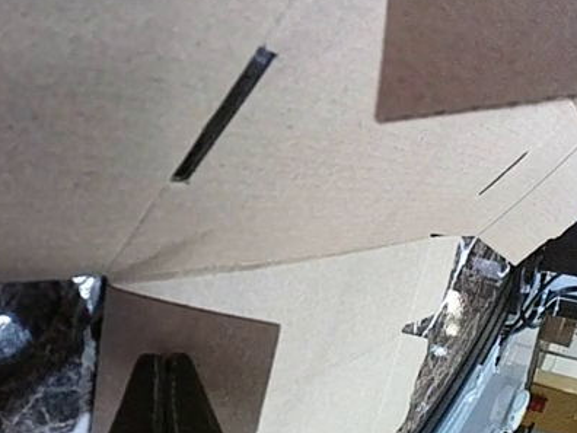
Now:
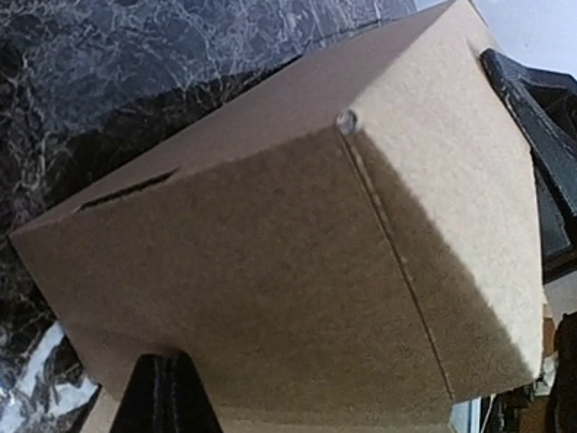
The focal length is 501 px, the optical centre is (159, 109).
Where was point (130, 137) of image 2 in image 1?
hidden
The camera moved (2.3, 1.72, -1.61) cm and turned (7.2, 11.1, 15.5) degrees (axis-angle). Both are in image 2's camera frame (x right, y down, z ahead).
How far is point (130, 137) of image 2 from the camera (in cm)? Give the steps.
Same point in image 1: hidden, so can't triangulate
Depth by eye ≈ 15.8 cm
